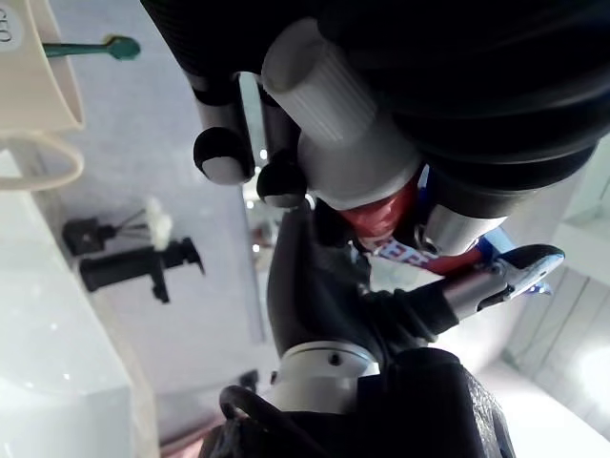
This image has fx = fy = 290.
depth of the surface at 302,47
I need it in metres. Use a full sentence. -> From the look of it, the surface at 302,47 is 0.064 meters from the camera.
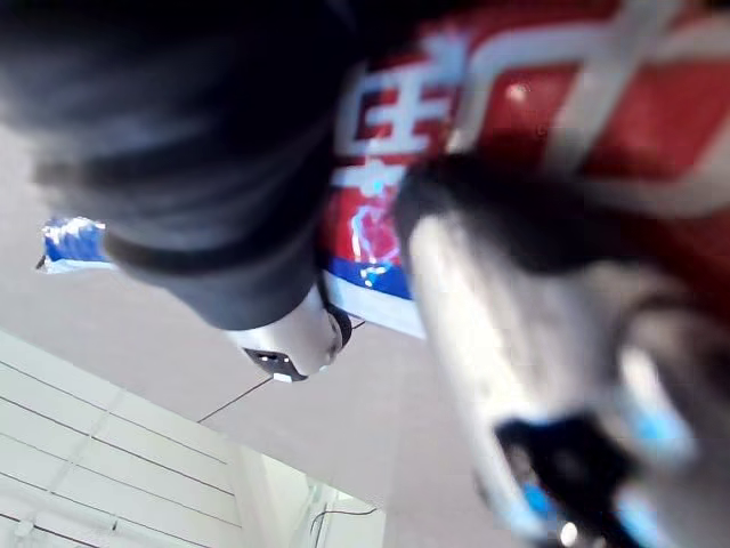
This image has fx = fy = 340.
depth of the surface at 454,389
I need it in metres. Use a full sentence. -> From the look of it, the surface at 454,389 is 0.063 meters from the camera.
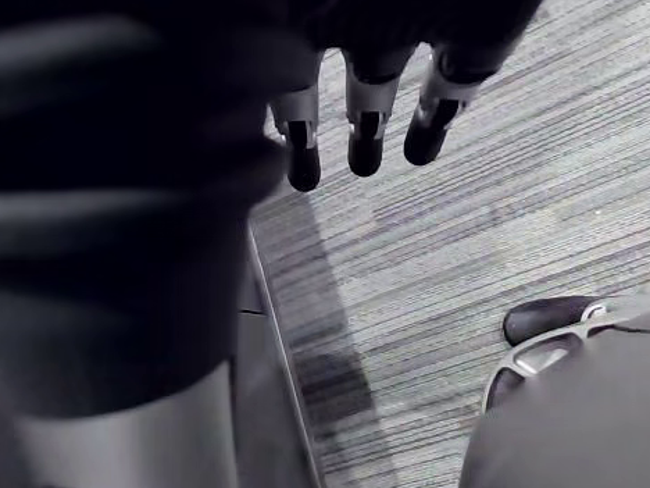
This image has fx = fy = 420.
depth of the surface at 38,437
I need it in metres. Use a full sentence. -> From the look of it, the surface at 38,437 is 0.059 meters from the camera.
